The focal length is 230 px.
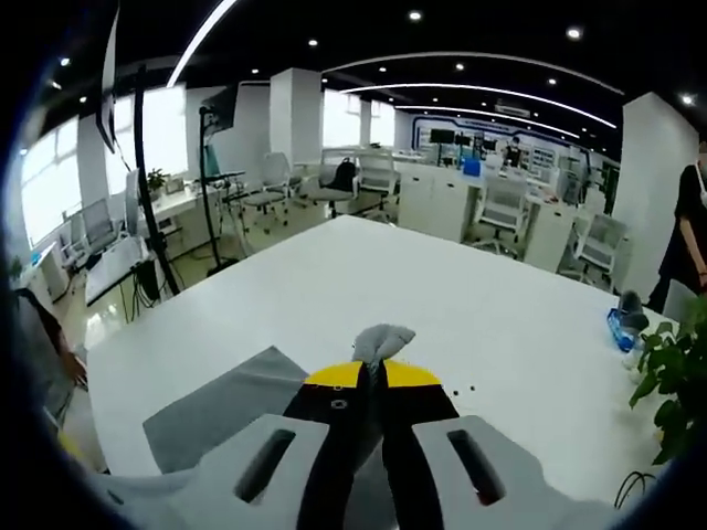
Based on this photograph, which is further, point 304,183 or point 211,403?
point 304,183

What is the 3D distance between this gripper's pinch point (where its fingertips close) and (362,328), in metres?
0.345

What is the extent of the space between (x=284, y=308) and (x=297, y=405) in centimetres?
46.4

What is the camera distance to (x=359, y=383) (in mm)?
90

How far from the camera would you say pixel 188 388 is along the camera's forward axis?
279 millimetres

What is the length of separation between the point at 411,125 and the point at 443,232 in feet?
16.962

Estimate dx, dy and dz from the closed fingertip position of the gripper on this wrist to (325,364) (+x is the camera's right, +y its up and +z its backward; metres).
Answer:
(-0.083, -0.132, -0.249)

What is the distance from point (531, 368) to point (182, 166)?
484.8 cm

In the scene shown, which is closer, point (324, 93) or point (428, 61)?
point (428, 61)

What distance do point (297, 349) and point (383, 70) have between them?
17.077 ft

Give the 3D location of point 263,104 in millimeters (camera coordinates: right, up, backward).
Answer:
(-2130, 3188, -3732)

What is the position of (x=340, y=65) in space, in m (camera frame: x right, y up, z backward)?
(-0.476, 3.579, -3.239)

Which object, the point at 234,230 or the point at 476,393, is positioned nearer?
the point at 476,393

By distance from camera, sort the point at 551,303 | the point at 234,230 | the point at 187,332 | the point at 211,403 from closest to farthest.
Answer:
the point at 211,403, the point at 187,332, the point at 551,303, the point at 234,230

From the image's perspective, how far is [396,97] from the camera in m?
5.660

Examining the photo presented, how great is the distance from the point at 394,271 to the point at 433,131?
5429 millimetres

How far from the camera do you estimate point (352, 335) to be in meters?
0.443

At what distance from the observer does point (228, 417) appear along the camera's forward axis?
25.3 cm

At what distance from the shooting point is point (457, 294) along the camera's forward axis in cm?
56.5

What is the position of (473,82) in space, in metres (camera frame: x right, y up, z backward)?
(2.188, 3.608, -3.406)

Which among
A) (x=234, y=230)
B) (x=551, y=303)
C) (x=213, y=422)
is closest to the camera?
(x=213, y=422)

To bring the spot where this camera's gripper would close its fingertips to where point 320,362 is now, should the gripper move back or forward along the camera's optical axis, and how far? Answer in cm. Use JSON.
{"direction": "forward", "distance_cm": 25.2}

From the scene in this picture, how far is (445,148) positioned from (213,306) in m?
5.984

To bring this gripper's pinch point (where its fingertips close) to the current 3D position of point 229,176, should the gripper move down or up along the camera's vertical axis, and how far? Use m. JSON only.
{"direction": "up", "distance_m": 0.654}

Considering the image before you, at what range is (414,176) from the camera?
2.505 meters

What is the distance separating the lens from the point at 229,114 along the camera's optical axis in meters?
1.169

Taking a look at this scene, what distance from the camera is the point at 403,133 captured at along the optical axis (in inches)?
242.94
